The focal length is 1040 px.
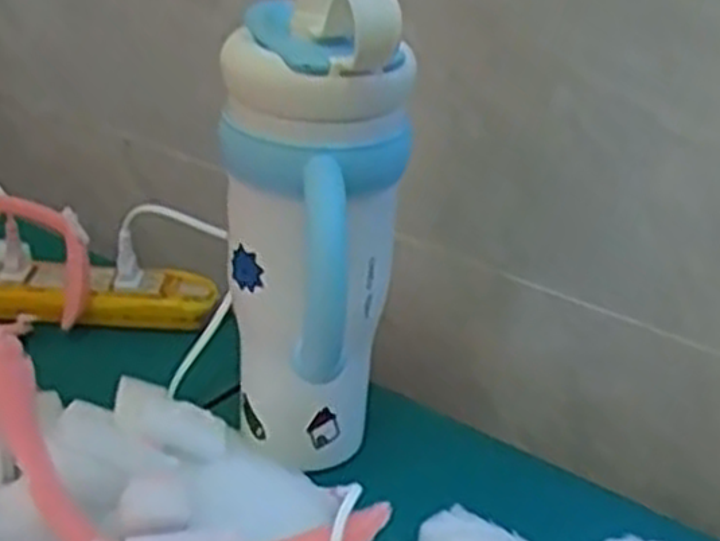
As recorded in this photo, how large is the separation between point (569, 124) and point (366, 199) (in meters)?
0.240

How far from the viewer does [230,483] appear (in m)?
0.549

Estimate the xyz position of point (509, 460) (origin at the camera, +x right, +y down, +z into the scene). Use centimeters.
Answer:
(10.7, 13.6, 73.6)

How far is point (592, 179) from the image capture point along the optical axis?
0.715m

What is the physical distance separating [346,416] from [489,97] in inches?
10.34

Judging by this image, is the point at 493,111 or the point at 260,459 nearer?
the point at 260,459

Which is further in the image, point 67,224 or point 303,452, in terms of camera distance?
point 67,224

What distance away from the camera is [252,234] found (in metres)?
0.557

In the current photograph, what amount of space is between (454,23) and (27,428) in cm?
40.2

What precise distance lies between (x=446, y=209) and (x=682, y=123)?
7.40 inches

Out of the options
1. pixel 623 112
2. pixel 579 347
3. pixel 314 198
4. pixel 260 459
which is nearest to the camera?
pixel 314 198

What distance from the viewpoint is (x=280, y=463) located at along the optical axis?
598mm

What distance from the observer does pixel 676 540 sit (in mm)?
746

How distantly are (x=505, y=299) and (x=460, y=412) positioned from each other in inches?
4.08

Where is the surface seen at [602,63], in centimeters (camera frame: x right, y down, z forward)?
(15.9, -13.5, 68.6)

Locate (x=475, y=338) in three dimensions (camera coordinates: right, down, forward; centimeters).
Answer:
(9.0, 5.3, 80.7)

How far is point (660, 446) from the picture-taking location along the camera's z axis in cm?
75.4

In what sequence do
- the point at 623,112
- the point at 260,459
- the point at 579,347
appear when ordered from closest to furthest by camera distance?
the point at 260,459
the point at 623,112
the point at 579,347

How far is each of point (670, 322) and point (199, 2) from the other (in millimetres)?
466

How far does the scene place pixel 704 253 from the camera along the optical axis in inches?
27.07

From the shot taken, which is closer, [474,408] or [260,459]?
[260,459]

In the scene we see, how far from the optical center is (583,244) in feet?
2.416

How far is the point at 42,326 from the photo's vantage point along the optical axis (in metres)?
0.725
